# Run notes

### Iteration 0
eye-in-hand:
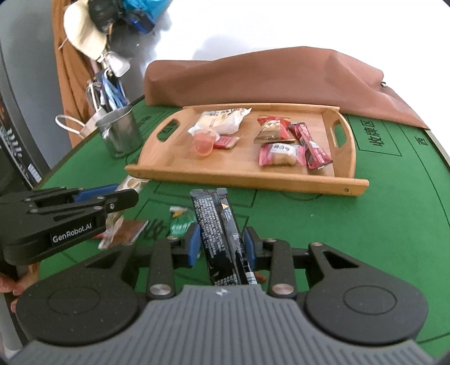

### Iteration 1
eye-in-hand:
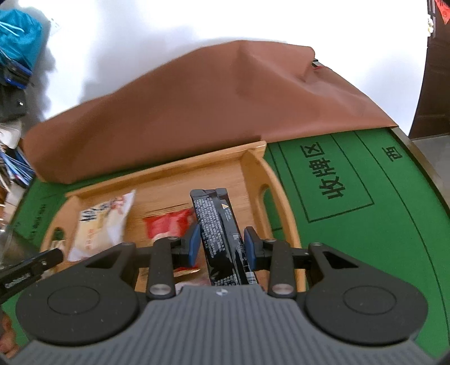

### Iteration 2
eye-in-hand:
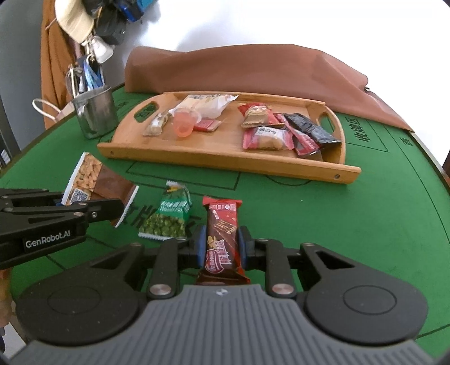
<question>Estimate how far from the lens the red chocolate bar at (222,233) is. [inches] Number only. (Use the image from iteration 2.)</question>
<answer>5.5</answer>
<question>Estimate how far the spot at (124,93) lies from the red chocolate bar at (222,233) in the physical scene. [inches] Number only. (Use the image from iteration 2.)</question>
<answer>26.3</answer>
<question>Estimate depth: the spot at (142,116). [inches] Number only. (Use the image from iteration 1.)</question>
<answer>14.7</answer>
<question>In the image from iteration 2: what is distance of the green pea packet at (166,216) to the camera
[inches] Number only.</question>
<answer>7.5</answer>
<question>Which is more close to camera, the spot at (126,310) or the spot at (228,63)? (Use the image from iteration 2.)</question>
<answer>spot at (126,310)</answer>
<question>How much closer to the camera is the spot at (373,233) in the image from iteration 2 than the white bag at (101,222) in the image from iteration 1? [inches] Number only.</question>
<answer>2.6</answer>
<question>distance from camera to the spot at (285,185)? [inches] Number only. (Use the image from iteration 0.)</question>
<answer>10.4</answer>
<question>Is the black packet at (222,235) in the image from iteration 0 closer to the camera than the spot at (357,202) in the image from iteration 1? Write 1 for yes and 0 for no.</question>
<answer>1</answer>
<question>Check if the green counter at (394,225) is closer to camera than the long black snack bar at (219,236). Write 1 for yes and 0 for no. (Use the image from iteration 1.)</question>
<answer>0</answer>
